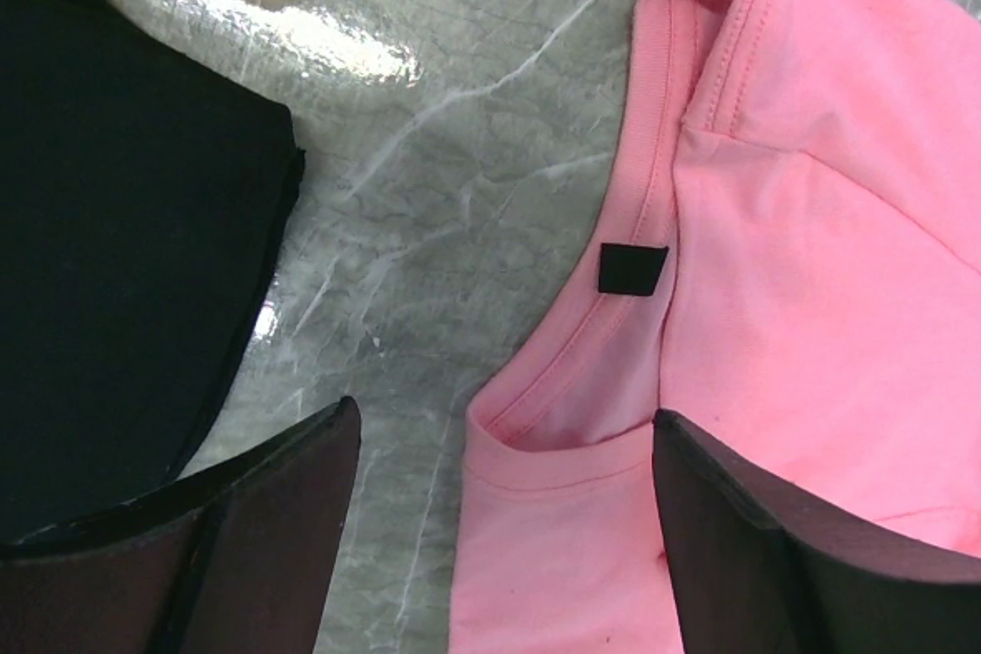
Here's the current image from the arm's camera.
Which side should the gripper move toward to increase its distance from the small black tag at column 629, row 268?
left
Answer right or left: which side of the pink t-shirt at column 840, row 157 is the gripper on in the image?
left
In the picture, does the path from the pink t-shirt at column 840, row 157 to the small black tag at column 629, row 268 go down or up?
down
